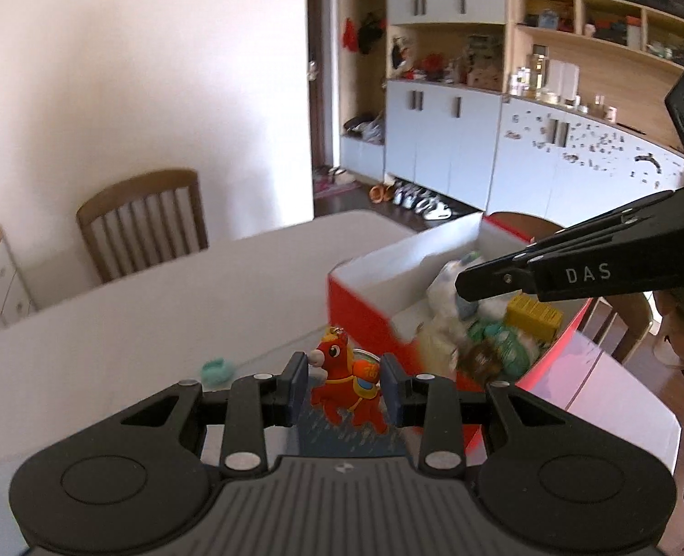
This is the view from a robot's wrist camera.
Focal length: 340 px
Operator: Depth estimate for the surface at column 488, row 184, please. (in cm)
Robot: Roughly 200.3 cm from the viewpoint.
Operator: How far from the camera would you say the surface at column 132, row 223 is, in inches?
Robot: 39.8 in or so.
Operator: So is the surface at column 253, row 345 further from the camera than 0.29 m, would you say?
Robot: yep
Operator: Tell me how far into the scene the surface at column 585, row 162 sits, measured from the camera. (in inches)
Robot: 55.2 in or so.
